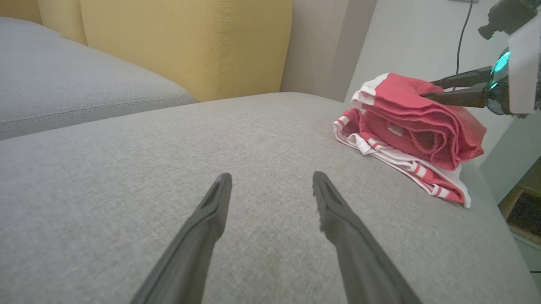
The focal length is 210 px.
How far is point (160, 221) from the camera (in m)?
0.121
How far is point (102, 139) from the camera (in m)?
0.191
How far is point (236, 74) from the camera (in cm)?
56.0
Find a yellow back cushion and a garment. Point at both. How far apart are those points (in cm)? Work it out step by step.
Yellow back cushion: at (190, 42), depth ≈ 54.4 cm
Garment: at (406, 123), depth ≈ 22.6 cm
Offset across the image ≈ 43.9 cm
Depth offset = 54.4 - 22.6 = 31.8 cm
Total distance = √(offset across the image² + depth offset²) = √(43.9² + 31.8²) = 54.2 cm
